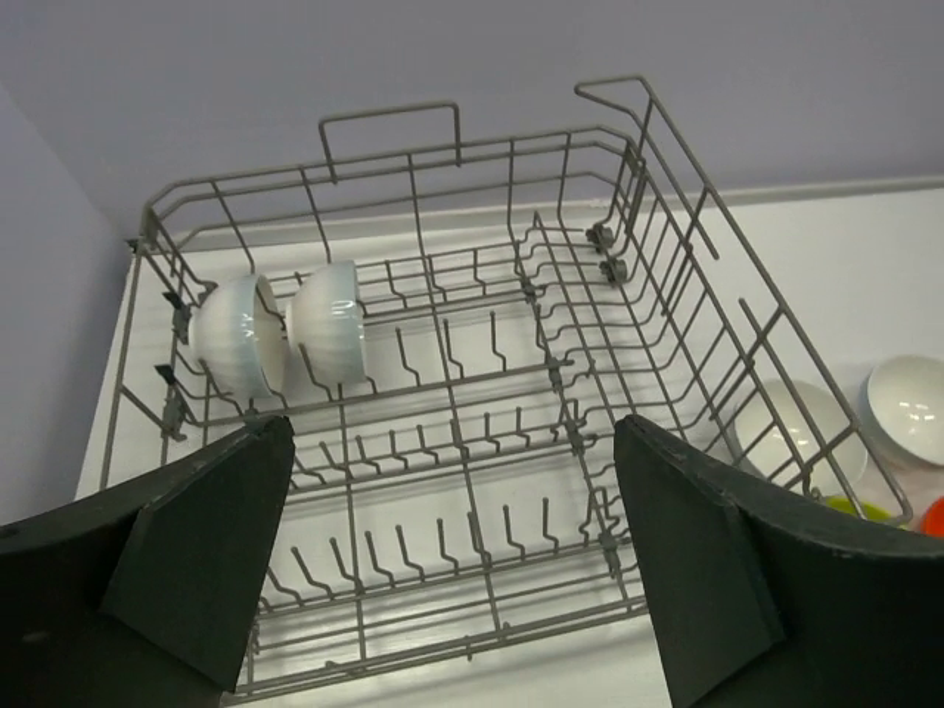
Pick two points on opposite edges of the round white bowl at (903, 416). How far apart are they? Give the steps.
Physical size ~ 10.7 cm
Edges: (903, 356), (903, 463)
Size in pixels = 463 - 356 = 107 px
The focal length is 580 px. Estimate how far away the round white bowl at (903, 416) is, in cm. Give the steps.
Depth = focal length * physical size / size in pixels = 580 * 10.7 / 107 = 58.0 cm
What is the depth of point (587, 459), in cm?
54.5
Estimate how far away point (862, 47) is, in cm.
61.1
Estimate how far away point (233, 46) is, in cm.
52.7
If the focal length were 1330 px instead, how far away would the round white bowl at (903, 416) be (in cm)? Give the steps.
Depth = focal length * physical size / size in pixels = 1330 * 10.7 / 107 = 133.0 cm
